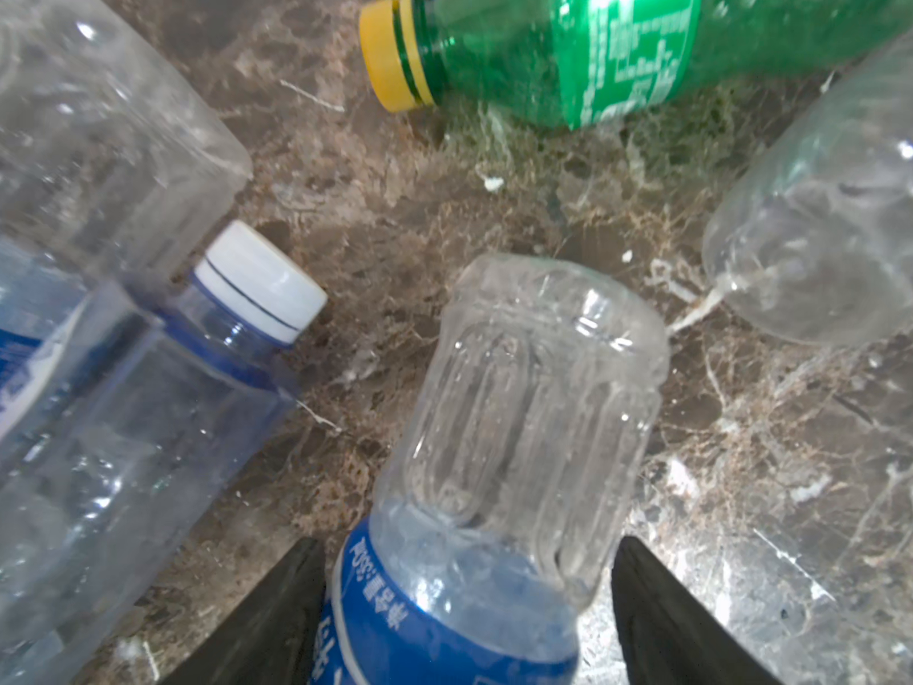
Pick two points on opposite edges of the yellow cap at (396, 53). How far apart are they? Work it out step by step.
Actual size: about 1.8 cm
Edge pixels: (365, 61), (418, 49)
Size in the image = sqrt((418 - 365)^2 + (61 - 49)^2) = 54 px
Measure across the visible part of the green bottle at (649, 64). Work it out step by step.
Actual size: about 14.6 cm
Edge pixels: (366, 64), (833, 64)
Size in the image = 833 - 366 = 467 px
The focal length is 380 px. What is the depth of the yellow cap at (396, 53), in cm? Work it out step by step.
Depth = focal length * actual size / size in the image = 380 * 1.8 / 54 = 12.7 cm
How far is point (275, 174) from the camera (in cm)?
14.6
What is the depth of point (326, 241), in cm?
14.4
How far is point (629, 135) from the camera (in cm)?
14.8
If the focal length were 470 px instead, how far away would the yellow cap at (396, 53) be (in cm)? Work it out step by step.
Depth = focal length * actual size / size in the image = 470 * 1.8 / 54 = 15.7 cm
